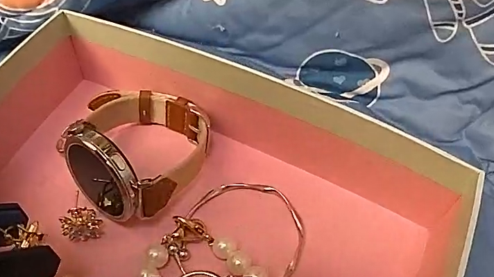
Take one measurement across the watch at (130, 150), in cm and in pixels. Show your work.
True size ≈ 6.2 cm
Edges: (85, 196), (183, 98)
Size in pixels = sqrt((183 - 85)^2 + (196 - 98)^2) = 139 px
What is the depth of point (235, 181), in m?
0.190
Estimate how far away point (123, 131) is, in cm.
20.6
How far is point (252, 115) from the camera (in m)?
0.180
